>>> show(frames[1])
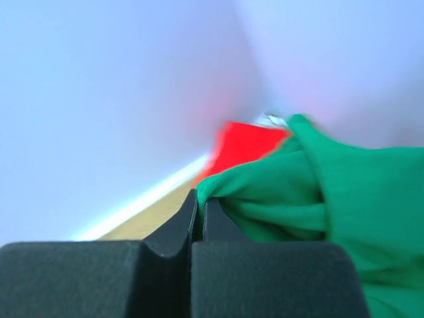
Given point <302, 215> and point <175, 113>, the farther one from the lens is point <175, 113>.
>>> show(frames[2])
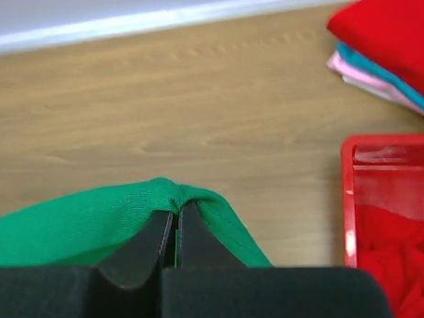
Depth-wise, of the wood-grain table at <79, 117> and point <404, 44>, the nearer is point <404, 44>.
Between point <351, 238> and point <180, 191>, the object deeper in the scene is point <351, 238>.
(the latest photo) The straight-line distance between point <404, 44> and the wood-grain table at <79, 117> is 51.8 cm.
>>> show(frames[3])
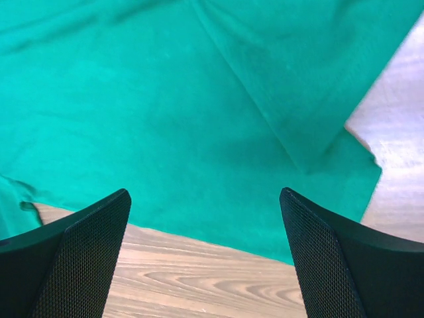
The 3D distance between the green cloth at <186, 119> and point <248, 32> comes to 8.2 cm.
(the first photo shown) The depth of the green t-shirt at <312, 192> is 15.2 cm.
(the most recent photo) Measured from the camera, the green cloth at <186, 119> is 21.6 cm away.
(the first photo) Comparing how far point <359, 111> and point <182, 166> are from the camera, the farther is point <182, 166>.
